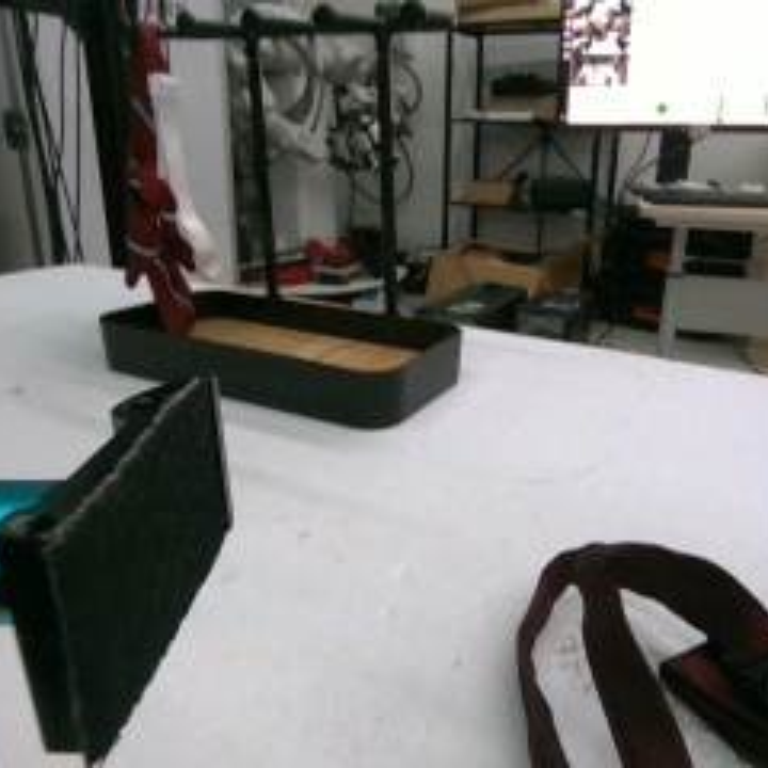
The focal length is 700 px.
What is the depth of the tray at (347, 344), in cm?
39.4
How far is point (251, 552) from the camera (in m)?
0.235
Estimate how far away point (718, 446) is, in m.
0.323
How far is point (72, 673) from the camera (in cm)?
6.0
